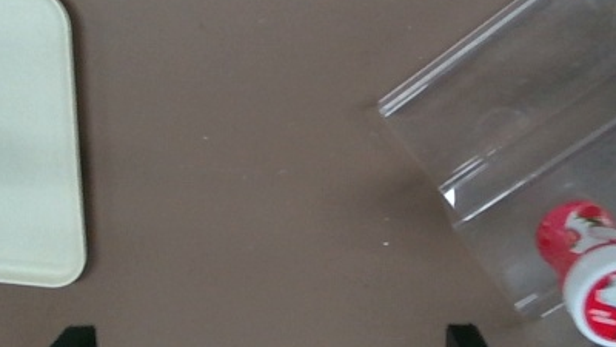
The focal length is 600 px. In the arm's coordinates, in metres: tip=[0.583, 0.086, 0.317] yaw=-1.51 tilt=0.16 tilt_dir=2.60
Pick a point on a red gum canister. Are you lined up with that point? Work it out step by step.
Red gum canister: at (609, 276)
Where the gripper would land: (339, 85)
Gap right in the image ≈ 0.149 m
Gap up in the image ≈ -0.067 m
Image right, in the arm's axes = (cos(yaw), sin(yaw)) = (cos(-1.51), sin(-1.51)) = (0.061, -0.998)
Image up, in the arm's axes = (-sin(yaw), cos(yaw)) = (0.998, 0.061)
Move = gap right · image right + gap up · image up = 0.149 · (0.061, -0.998) + (-0.067) · (0.998, 0.061) = (-0.058, -0.153) m
Goal = tip + move = (0.583, 0.086) + (-0.058, -0.153) = (0.525, -0.067) m
Distance to move = √((-0.058)² + (-0.153)²) = 0.164 m
Lined up (within 0.02 m)? 0.164 ≥ 0.02, so no
